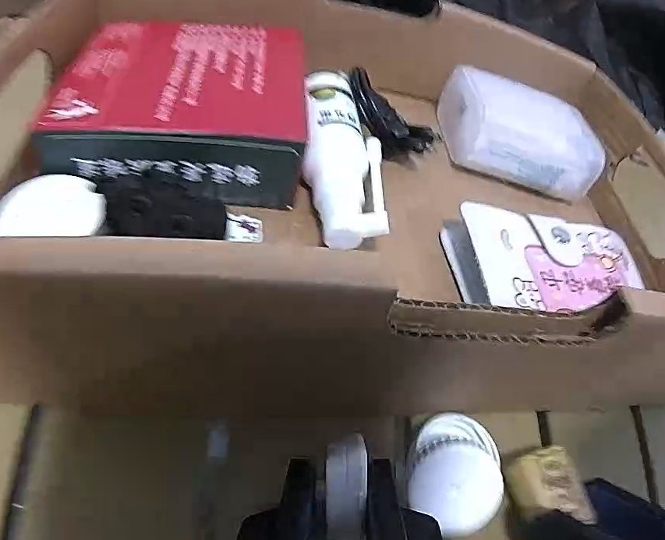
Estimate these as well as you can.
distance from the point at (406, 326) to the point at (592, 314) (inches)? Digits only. 2
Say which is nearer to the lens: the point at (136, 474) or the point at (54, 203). point at (136, 474)
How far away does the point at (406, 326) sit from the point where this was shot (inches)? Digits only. 4
